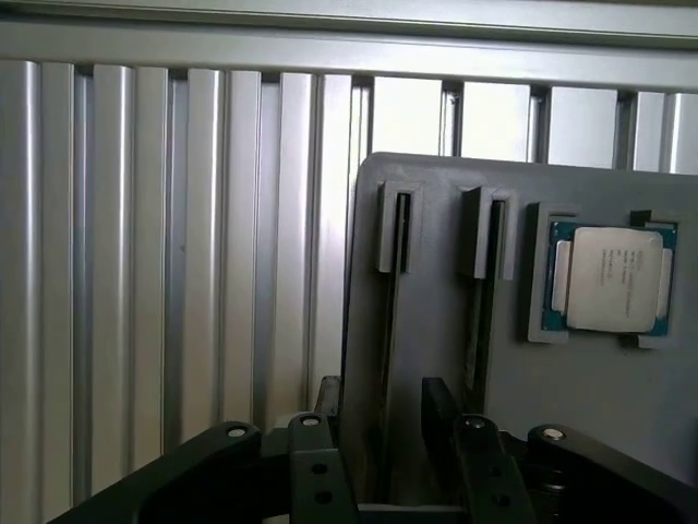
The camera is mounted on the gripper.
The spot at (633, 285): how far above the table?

about 0.021 m

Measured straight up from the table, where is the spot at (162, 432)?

about 0.000 m

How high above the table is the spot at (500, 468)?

about 0.109 m

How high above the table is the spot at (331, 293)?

about 0.000 m

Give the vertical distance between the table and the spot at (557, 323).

about 0.018 m

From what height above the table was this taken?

about 0.191 m

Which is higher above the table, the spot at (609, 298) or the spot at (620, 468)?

the spot at (620, 468)

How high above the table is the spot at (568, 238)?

about 0.019 m

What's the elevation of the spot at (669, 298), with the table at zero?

about 0.019 m

